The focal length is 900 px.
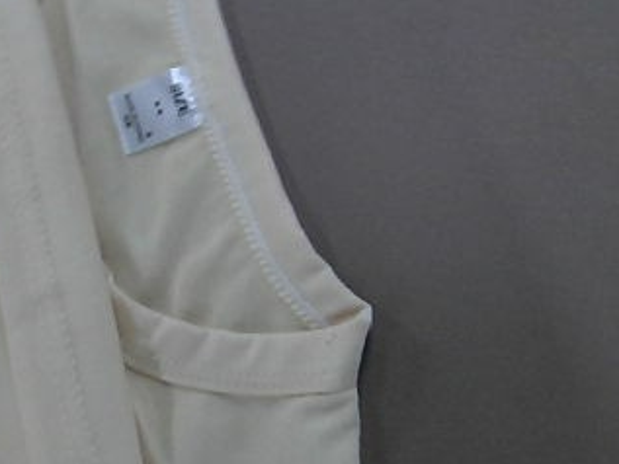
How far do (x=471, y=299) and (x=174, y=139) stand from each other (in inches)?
3.85

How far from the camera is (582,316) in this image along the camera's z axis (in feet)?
0.811

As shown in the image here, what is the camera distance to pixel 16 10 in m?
0.279

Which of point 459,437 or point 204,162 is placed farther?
point 204,162

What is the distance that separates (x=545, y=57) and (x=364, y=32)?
0.050 meters

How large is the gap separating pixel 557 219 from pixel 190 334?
0.346ft

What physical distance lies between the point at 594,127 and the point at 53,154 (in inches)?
6.07

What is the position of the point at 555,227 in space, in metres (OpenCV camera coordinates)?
(0.065, -0.001, 0.253)

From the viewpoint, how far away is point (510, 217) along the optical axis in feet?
0.835

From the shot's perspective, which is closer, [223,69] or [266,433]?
[266,433]

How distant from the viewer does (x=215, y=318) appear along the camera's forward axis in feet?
0.848

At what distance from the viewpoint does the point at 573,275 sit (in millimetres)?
250

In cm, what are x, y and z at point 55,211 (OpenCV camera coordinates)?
(-7.7, -0.6, 26.8)

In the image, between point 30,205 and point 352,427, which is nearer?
point 352,427

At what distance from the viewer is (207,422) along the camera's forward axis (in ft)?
0.825

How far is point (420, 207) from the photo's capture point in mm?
258

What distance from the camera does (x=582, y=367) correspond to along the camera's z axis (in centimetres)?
24.5

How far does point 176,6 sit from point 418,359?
5.05 inches

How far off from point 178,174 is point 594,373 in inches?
5.02

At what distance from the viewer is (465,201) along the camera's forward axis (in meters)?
0.257

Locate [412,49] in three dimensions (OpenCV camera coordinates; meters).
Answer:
(0.029, -0.052, 0.267)
